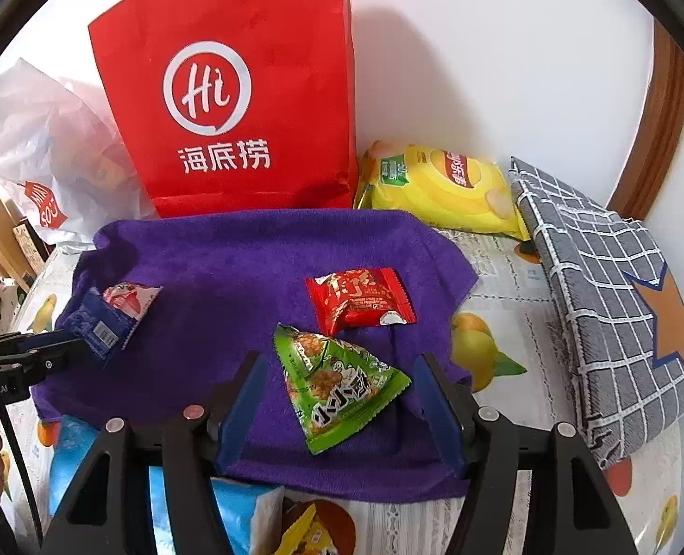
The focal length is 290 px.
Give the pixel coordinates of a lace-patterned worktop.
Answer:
(512, 293)

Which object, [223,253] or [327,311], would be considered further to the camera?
[223,253]

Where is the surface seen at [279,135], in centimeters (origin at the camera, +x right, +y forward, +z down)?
(-4.7, 19.6, -10.9)

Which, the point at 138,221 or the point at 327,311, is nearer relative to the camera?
the point at 327,311

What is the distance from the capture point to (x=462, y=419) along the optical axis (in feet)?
0.21

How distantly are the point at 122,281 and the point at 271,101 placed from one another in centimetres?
23.4

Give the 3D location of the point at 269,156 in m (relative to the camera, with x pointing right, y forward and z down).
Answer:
(-0.059, 0.211, -0.098)

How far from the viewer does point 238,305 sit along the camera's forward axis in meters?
0.22

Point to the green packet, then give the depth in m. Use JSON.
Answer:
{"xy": [336, 386], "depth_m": 0.143}

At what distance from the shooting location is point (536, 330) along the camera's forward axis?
0.20 metres

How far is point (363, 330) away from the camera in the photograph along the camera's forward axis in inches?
7.84

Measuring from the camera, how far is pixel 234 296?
8.85 inches

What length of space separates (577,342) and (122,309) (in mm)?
368

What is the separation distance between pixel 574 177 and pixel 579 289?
0.888 feet

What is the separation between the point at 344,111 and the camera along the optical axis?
17.8cm

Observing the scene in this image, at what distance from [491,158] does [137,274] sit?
0.45 metres

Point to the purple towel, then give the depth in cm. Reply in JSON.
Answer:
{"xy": [242, 265], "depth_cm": 24.6}

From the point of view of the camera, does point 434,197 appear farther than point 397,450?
Yes

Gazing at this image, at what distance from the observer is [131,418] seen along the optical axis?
153 millimetres

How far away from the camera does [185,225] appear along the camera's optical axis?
0.816ft
